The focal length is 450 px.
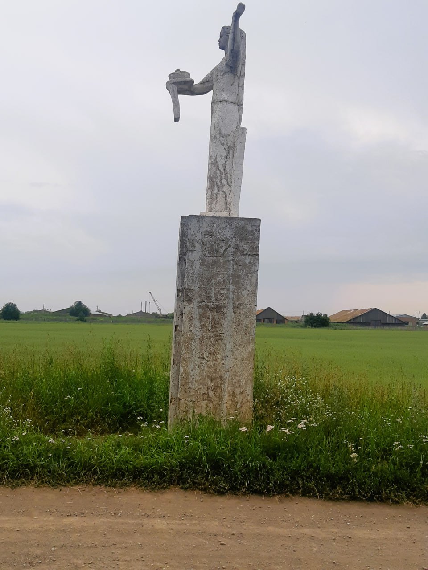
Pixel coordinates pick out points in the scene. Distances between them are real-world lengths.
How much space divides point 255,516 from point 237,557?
0.61 meters

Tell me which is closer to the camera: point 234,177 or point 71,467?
point 71,467

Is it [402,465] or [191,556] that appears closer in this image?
[191,556]

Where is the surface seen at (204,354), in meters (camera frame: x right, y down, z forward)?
(-0.11, 0.81, 5.26)

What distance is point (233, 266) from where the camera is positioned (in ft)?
17.5

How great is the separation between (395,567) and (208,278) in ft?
10.8

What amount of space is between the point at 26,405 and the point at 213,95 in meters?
4.78

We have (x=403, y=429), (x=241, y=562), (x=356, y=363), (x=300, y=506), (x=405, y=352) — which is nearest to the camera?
(x=241, y=562)

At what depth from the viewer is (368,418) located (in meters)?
5.05

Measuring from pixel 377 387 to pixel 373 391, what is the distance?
2.89 feet

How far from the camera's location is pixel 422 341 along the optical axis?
27938 mm

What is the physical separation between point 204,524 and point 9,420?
112 inches

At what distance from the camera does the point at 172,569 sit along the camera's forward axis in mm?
2889

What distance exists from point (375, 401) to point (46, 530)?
174 inches

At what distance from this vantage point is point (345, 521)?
3.61 meters

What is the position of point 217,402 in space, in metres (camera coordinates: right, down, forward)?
(0.04, 1.38, 5.25)

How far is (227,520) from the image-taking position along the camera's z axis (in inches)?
140

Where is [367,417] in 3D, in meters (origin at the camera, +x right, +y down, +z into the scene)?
(1.73, 1.50, 5.06)

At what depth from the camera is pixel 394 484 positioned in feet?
13.5

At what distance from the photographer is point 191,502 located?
12.6 ft

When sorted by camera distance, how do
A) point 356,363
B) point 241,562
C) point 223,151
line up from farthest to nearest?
point 356,363 → point 223,151 → point 241,562

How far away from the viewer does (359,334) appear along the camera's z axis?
36.3 m
